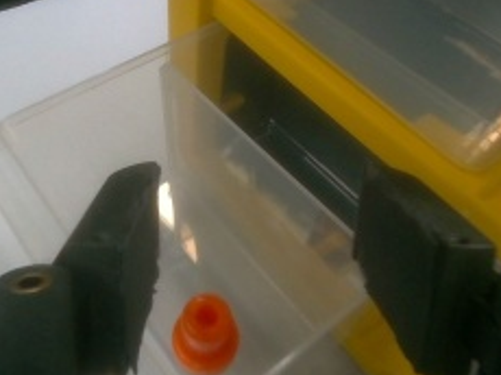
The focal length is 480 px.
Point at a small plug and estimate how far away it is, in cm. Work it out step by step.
Location: (205, 334)
Opposite edges: (173, 335), (238, 335)
Span in the image = 238 − 173 = 65 px
Real span ≈ 2.5 cm
Distance = focal length × real span ÷ span in the image = 480 × 2.5 ÷ 65 = 18.5 cm
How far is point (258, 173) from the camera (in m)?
0.17
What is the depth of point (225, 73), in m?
0.21
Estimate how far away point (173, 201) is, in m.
0.26
